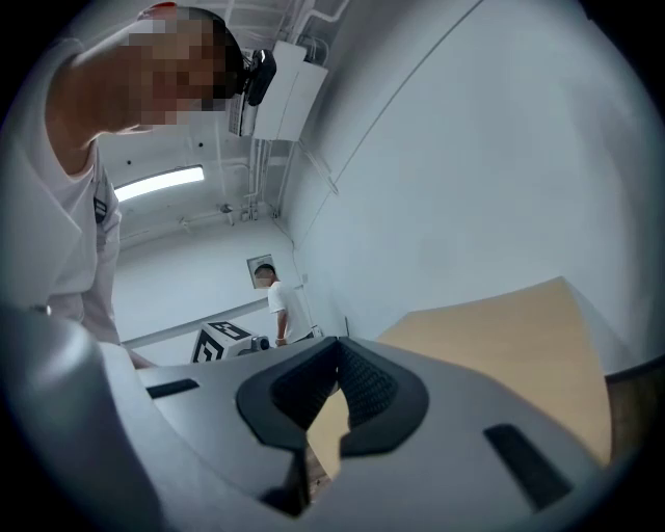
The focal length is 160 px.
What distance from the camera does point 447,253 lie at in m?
0.804

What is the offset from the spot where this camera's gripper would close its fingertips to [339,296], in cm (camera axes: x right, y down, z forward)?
(5.6, 37.6, 186.1)

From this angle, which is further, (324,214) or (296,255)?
(296,255)

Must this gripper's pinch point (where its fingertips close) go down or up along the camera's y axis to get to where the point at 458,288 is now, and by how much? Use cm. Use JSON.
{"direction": "down", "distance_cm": 9.7}

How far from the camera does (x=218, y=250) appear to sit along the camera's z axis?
7.853 feet

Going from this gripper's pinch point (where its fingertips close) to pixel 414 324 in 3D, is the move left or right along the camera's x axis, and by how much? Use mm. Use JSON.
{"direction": "right", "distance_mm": 488}

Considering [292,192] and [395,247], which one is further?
[292,192]

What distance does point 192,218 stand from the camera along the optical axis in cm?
198.5

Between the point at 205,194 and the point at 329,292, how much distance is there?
2.496m

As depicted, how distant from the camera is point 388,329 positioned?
98.6cm

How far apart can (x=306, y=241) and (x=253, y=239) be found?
111.7 cm

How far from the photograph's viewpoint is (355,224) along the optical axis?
1.399m

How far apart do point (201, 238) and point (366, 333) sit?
3.099 metres

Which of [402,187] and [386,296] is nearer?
[402,187]

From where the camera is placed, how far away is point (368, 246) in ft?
4.391

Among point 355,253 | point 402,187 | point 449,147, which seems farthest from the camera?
point 355,253

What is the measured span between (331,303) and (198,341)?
81.58 inches

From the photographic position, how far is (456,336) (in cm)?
53.4

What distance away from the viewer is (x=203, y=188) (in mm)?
1851

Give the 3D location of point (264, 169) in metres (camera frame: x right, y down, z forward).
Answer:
(-1.024, -1.345, 1.960)

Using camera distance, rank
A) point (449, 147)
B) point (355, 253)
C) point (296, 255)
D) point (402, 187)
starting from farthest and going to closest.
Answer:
point (296, 255), point (355, 253), point (402, 187), point (449, 147)

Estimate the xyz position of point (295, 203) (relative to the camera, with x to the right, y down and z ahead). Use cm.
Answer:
(-63.4, -95.4, 237.0)

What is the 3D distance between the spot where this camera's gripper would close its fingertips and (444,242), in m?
0.965

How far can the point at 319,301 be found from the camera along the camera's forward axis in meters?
2.547

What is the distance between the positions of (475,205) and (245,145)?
2590 mm

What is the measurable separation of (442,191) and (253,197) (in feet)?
8.673

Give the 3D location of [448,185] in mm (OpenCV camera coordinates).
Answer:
(616, -423, 697)
